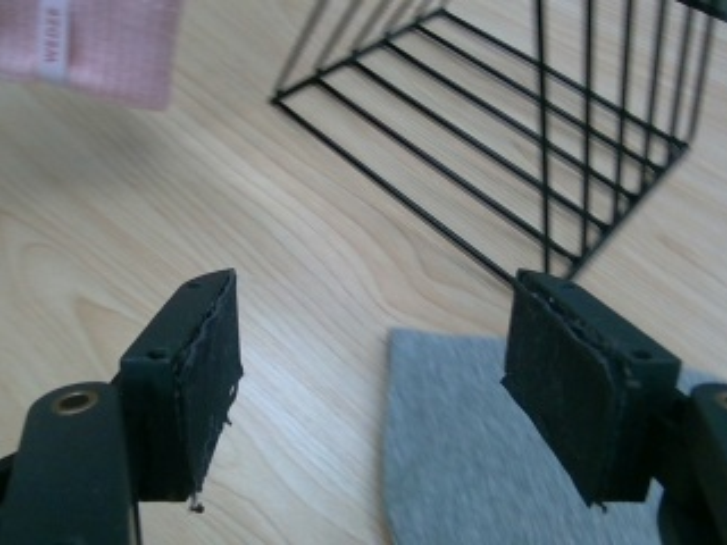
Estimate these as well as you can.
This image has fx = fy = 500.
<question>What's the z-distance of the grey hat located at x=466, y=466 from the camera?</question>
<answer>The estimated depth of the grey hat located at x=466, y=466 from the camera is 18.5cm.</answer>
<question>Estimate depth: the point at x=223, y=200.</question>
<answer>The camera is separated from the point at x=223, y=200 by 24.6cm.</answer>
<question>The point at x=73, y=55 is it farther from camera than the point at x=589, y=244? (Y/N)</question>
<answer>N</answer>
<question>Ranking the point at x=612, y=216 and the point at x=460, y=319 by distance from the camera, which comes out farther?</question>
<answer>Of the point at x=612, y=216 and the point at x=460, y=319, the one sitting further away is the point at x=612, y=216.</answer>
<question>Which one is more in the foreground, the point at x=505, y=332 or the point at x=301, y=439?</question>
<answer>In this photo, of the point at x=505, y=332 and the point at x=301, y=439, the one closer to the camera is the point at x=301, y=439.</answer>
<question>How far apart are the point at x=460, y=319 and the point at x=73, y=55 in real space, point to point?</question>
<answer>The estimated distance from the point at x=73, y=55 to the point at x=460, y=319 is 20.1cm.</answer>
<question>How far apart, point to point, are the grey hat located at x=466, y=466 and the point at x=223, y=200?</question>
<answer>The distance separating the grey hat located at x=466, y=466 and the point at x=223, y=200 is roughly 16.5cm.</answer>
